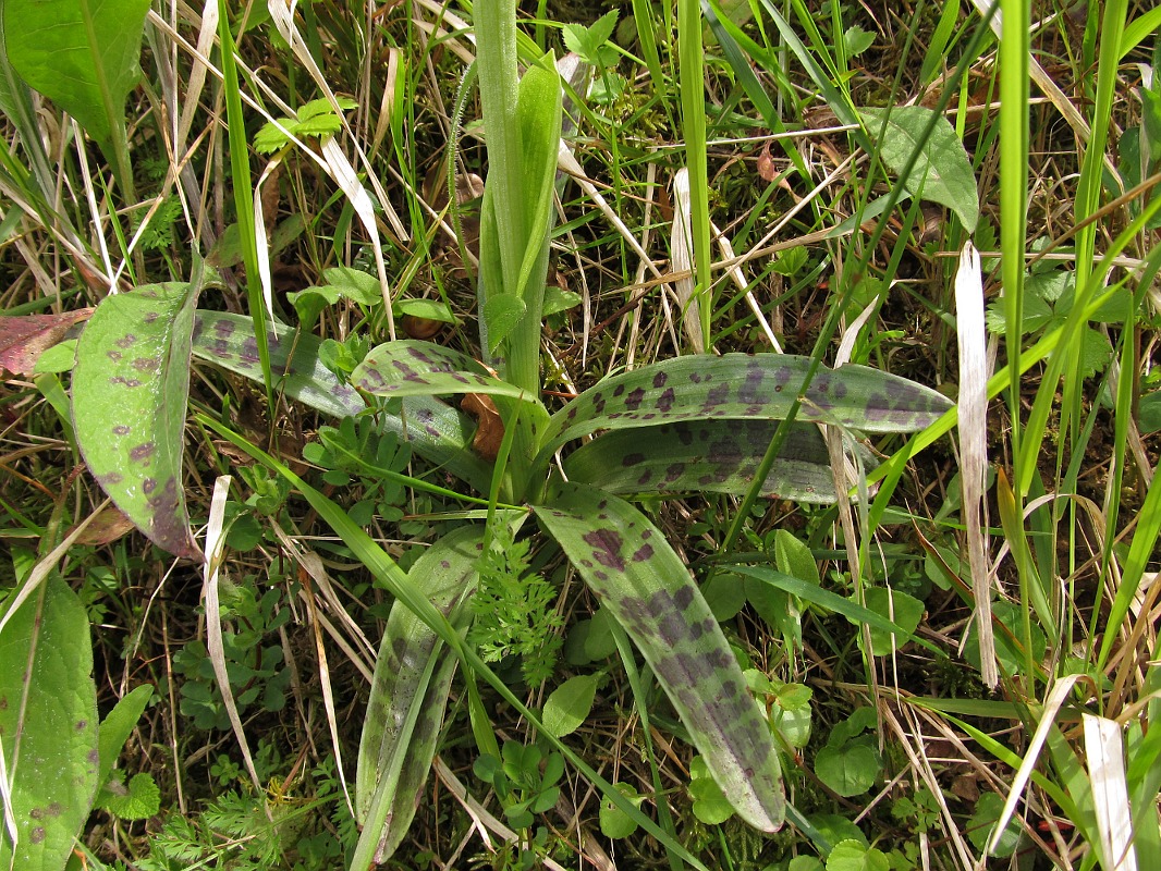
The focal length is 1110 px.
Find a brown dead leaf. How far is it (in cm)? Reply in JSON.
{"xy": [485, 424], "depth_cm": 32.0}
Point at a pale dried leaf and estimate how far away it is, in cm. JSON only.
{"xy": [977, 448], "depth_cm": 26.1}
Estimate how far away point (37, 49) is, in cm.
30.9
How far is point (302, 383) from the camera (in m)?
0.31
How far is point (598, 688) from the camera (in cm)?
31.7
